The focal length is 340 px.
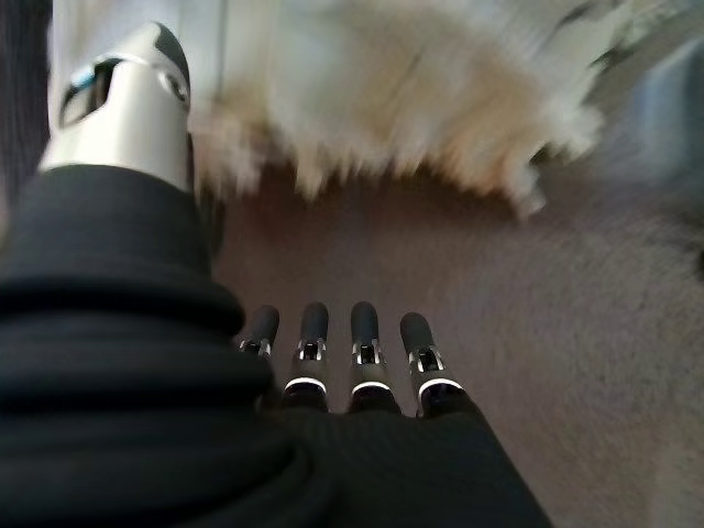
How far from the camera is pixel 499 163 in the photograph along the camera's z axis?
290 mm

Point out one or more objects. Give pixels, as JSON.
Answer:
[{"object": "cushion", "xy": [384, 98]}]

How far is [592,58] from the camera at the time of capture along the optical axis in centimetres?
21.7

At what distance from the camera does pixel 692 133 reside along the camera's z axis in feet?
0.93
